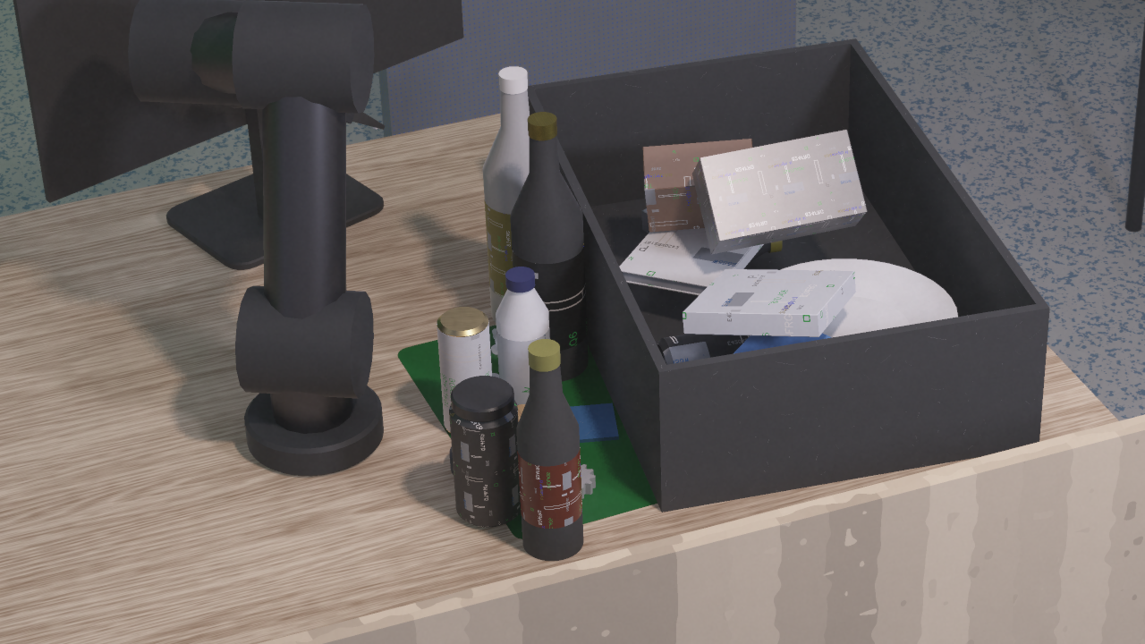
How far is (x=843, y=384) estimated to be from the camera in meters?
2.637

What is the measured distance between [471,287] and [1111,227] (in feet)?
6.055

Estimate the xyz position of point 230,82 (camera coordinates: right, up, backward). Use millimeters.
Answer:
(-344, 241, -2694)

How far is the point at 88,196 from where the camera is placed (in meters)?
4.758

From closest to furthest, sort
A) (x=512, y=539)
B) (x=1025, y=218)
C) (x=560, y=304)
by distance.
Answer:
(x=512, y=539)
(x=560, y=304)
(x=1025, y=218)

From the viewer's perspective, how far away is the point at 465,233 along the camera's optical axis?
3.125 meters

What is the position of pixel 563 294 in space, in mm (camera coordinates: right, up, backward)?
(-10, 29, -2807)

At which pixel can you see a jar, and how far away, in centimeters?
(485, 451), 259.9 centimeters

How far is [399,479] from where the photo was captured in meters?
2.730

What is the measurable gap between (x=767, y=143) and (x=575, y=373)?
0.464 meters

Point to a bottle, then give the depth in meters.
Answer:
(519,329), 2.754 meters

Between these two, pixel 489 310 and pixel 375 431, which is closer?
pixel 375 431

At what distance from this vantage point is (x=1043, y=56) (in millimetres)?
5072

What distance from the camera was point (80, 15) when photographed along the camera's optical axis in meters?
2.876

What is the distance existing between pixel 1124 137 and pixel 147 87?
2515mm

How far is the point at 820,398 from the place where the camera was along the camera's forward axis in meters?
2.640

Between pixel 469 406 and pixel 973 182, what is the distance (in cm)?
228.4

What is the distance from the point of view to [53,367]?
2.922 meters

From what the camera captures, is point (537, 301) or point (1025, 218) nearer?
point (537, 301)
